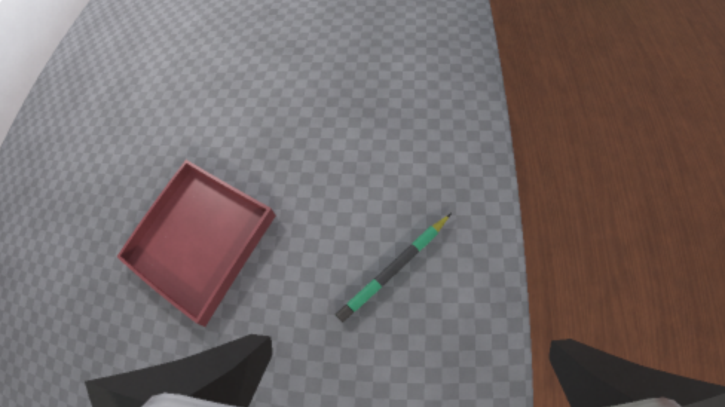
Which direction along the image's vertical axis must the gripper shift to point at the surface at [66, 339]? down
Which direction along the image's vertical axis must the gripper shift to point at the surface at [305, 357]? down
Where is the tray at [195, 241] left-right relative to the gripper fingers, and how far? left by 8 in
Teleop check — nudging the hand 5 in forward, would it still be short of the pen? yes
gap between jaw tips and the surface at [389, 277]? 9 in
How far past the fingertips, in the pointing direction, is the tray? 10 in
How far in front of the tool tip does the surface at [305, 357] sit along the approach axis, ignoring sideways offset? 8 in
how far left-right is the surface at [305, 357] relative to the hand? left by 4 in
